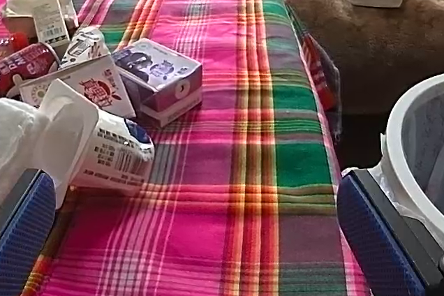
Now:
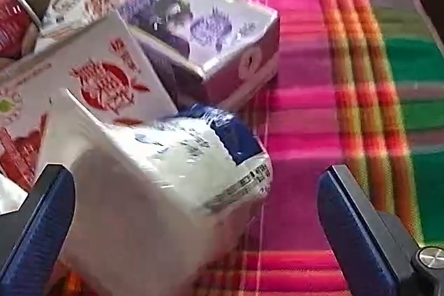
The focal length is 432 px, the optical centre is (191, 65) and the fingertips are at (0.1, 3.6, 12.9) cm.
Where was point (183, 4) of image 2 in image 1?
[147, 56]
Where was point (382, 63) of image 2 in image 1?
[269, 99]
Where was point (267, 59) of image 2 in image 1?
[194, 90]
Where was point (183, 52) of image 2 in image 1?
[144, 79]
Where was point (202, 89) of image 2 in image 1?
[154, 100]
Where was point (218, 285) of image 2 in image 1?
[154, 197]
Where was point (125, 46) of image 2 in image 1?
[111, 74]
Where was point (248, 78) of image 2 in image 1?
[181, 98]
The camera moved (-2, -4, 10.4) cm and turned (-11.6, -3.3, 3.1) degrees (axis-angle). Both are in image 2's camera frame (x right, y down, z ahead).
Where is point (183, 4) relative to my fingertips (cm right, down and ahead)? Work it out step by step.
Same point in image 1: (147, 56)
Lens distortion: small
Corrected for the turn = (147, 56) rotated by (11.6, 3.3, -3.1) degrees = (168, -31)
Shift in y = -31 - 4 = -35 px
Pixels from centre = -31 - 65 = -96 px
Depth = (focal length * move down - pixels from centre * move ahead) / shift = (432 * (-4) - (-96) * 10.4) / (-35) = (-1728 - (-998.4)) / (-35) = -729.6 / (-35) = 20.8 cm
Right of the camera = (x - centre x) * depth / focal length = (183 - 191) * 20.8 / 432 = -0.4 cm
Down from the camera = (y - centre y) * depth / focal length = (4 - 65) * 20.8 / 432 = -2.9 cm
From the fingertips = (right, down, depth) - fingertips = (-0.4, -2.9, 20.8) - (0.1, 3.6, 12.9) = (-0.5, -6.5, 7.9) cm
Between the fingers? no
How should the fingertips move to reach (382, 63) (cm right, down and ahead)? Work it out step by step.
Same point in image 1: (269, 99)
Lens distortion: too large to triangulate
Estimated depth ≈ 20.5 cm
Right of the camera ≈ 9.8 cm
Down from the camera ≈ -0.1 cm
From the fingertips = (right, down, depth) - fingertips = (9.8, -0.1, 20.5) - (0.1, 3.6, 12.9) = (9.7, -3.7, 7.6) cm
Between the fingers? no
